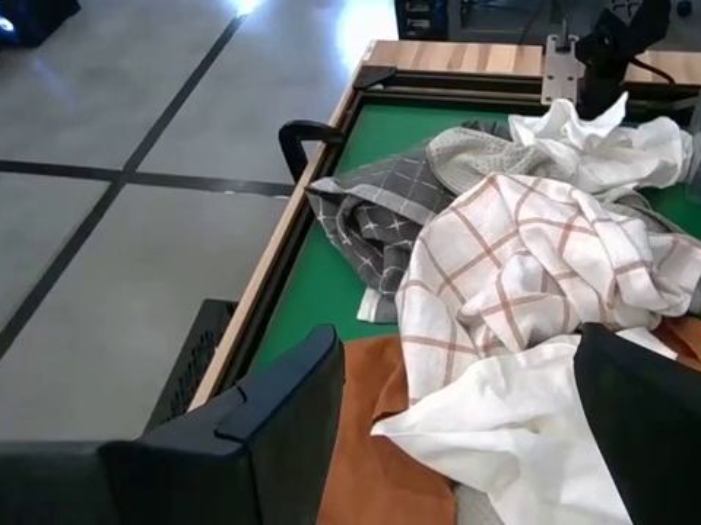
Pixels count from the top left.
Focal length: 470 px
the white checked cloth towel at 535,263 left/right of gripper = right
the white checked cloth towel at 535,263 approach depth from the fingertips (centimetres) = 32.6
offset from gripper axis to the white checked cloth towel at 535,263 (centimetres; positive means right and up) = 10.2, -9.4
